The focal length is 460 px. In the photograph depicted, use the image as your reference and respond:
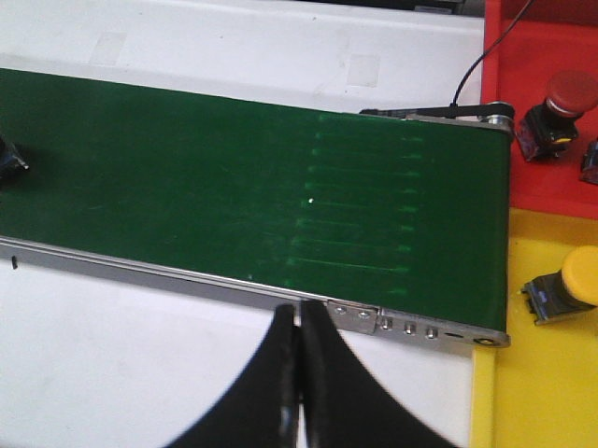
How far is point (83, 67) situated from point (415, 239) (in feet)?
1.307

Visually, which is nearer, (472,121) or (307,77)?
(472,121)

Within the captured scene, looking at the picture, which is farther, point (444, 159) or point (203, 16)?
point (203, 16)

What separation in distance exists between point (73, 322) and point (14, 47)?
0.335 m

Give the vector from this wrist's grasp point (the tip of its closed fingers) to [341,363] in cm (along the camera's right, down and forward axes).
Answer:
(0.5, -0.5, -3.4)

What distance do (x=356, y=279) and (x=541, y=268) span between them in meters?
0.165

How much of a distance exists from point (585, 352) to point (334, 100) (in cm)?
29.8

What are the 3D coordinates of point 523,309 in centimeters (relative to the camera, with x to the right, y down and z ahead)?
(17.3, 7.3, 35.3)

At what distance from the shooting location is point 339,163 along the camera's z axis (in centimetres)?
34.1

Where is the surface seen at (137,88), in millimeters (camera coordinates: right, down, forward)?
(-131, -104, 384)

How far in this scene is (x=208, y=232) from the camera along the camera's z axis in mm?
324

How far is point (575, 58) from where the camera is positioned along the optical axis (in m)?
0.449

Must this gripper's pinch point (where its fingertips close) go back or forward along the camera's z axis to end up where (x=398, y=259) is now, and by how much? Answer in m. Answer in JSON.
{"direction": "forward", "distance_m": 0.190}

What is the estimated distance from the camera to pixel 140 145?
1.182 feet

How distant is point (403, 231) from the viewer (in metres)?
0.315

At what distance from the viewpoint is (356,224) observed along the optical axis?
0.319 m

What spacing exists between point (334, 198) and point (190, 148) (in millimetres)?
119

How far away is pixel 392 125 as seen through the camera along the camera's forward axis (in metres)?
0.351

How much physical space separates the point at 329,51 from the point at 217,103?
16.6 centimetres

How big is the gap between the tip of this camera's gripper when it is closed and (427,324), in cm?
19.2

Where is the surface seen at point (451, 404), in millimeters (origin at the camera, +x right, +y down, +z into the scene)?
(111, 136, 329)

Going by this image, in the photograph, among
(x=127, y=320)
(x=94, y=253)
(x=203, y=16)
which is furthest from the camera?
(x=203, y=16)

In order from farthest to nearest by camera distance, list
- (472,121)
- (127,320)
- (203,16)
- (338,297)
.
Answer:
(203,16) → (127,320) → (472,121) → (338,297)

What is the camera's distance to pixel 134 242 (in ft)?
1.066

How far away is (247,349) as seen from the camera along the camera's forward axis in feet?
1.171

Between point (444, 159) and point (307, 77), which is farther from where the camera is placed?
point (307, 77)

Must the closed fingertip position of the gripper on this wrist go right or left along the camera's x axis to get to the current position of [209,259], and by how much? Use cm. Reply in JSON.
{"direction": "left", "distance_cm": 6.2}
